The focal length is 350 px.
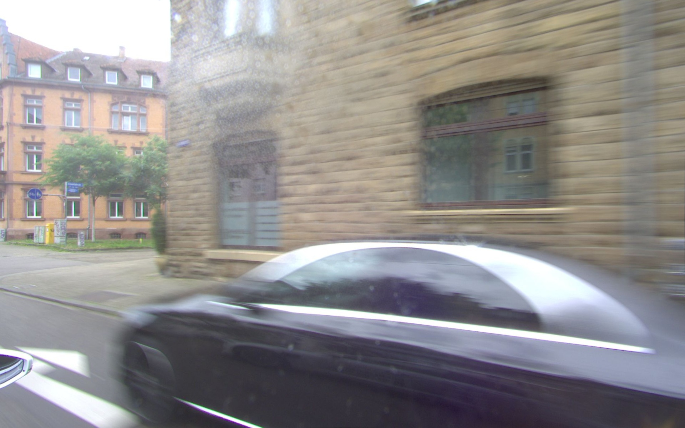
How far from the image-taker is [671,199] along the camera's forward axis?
4.39 meters

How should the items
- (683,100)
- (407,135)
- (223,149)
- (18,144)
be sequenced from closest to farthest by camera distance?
(683,100) < (407,135) < (223,149) < (18,144)

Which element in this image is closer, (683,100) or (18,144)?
(683,100)

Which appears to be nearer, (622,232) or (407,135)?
(622,232)

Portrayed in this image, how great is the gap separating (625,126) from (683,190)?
1028mm

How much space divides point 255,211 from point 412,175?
4000mm

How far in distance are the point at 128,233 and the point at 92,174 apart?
34.3 ft

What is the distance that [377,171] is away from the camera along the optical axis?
652 centimetres

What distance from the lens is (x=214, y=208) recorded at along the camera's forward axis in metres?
8.73

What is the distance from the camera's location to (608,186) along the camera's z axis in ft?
15.9

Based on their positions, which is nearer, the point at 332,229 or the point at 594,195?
the point at 594,195

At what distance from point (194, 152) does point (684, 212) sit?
9.34 metres

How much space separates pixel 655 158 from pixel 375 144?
4003mm

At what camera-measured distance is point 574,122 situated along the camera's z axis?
504cm

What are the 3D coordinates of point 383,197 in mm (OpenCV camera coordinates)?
(749, -412, 6425)

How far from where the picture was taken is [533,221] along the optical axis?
5290mm

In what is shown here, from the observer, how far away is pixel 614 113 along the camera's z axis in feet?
15.8

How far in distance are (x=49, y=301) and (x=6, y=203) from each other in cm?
3109

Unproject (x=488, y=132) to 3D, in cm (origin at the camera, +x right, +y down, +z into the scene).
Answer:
(244, -142, 585)

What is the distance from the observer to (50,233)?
21.0 metres

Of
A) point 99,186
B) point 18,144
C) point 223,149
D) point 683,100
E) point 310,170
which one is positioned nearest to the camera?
point 683,100

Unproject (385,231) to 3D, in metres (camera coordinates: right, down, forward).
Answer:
(0.79, 0.19, 6.42)

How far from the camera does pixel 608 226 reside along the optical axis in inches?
191
